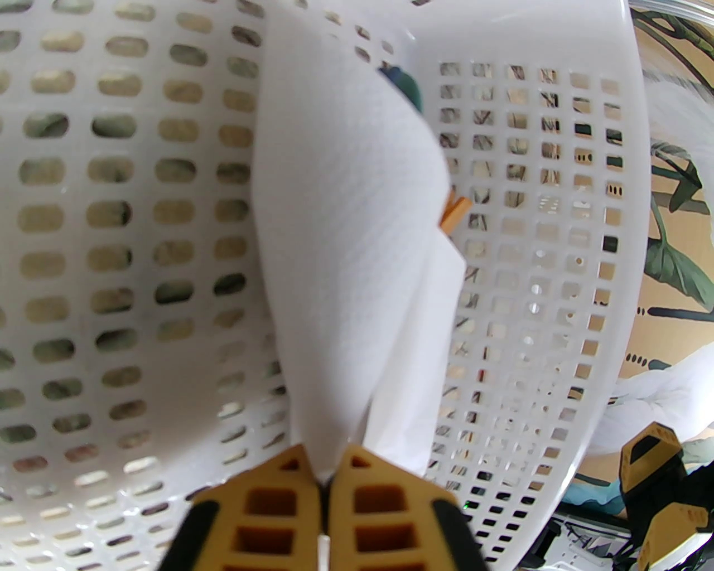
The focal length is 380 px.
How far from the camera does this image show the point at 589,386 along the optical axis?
0.383 feet

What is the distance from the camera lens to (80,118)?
6.2cm

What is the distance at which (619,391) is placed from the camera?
46.6 centimetres

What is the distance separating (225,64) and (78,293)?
6.7cm

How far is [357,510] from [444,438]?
9.6 centimetres

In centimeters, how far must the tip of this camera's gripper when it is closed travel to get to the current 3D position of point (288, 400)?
3.6

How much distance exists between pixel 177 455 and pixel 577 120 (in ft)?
0.59

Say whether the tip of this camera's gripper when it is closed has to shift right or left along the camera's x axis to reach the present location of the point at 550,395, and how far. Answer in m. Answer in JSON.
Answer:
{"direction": "right", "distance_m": 0.100}

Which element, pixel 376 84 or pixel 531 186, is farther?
pixel 531 186

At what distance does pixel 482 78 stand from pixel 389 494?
0.475ft

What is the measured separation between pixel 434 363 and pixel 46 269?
0.11m

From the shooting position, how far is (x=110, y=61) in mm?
62

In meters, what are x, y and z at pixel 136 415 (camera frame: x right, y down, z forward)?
(-0.050, 0.038, 0.085)

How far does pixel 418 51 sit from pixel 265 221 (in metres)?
0.11

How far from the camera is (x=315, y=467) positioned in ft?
0.24

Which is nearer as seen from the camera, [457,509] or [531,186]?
[457,509]

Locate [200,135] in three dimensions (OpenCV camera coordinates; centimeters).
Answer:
(-3.1, -3.5, 8.5)

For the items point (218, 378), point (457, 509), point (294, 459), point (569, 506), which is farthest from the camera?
point (569, 506)

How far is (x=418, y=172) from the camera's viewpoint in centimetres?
6.4

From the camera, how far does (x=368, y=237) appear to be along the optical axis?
2.54 inches

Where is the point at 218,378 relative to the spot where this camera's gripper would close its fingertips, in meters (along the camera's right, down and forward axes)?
(-0.026, -0.015, 0.012)

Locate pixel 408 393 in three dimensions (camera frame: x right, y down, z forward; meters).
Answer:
(0.026, 0.037, 0.110)

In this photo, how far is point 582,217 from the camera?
0.11m

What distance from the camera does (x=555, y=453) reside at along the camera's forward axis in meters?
0.12

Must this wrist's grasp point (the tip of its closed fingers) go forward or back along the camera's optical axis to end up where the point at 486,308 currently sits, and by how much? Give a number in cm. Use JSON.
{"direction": "forward", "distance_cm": 4.8}

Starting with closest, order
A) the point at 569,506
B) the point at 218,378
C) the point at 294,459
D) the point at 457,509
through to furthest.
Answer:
the point at 457,509, the point at 294,459, the point at 218,378, the point at 569,506

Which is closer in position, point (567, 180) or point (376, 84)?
point (376, 84)
